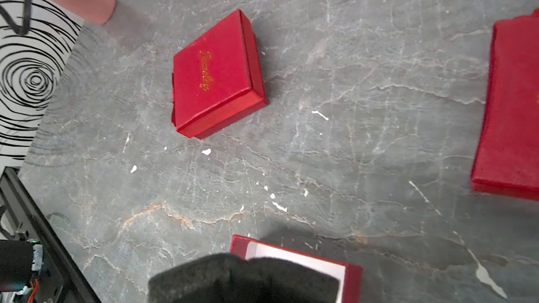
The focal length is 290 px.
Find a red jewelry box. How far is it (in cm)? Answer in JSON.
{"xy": [216, 80], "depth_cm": 25.3}
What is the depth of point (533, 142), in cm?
13.6
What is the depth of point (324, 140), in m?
0.218
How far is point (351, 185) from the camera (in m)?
0.198
